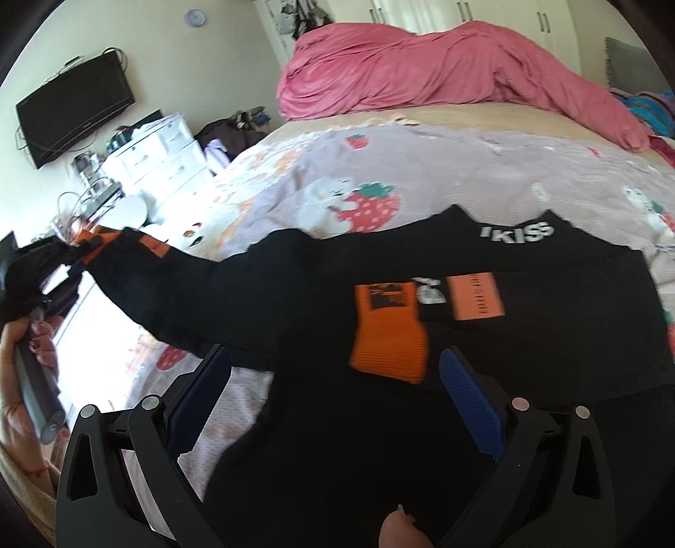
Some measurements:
What depth does the camera see the bedspread @ (x=422, y=177) at in millimeters?
Answer: 365 mm
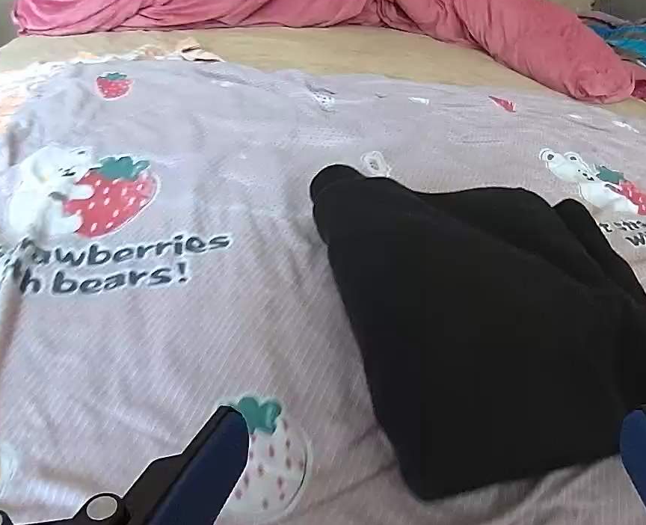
What depth does the camera see the folded black garment @ (x=493, y=334) at in millimeters?
Answer: 209 mm
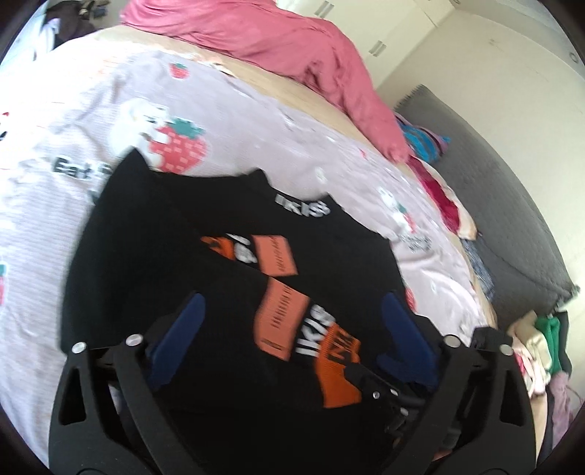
What depth does the camera see the orange cuff @ (x=338, y=365) at in millimeters?
Answer: 191 mm
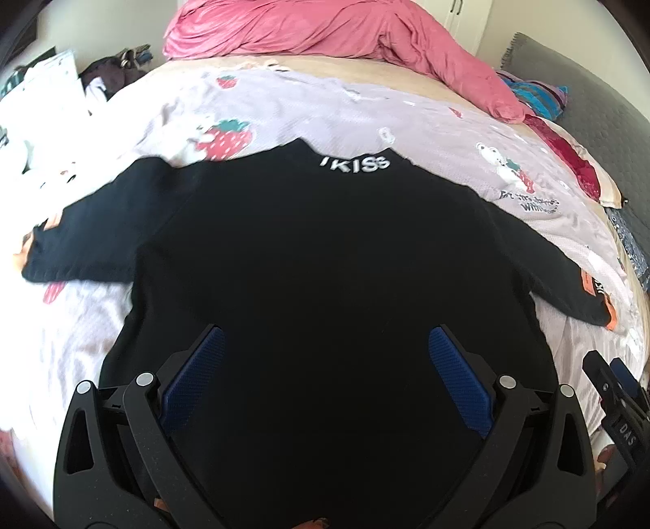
What depth does the camera see the black sweater @ (x=325, y=261) at in millimeters?
Answer: 214 mm
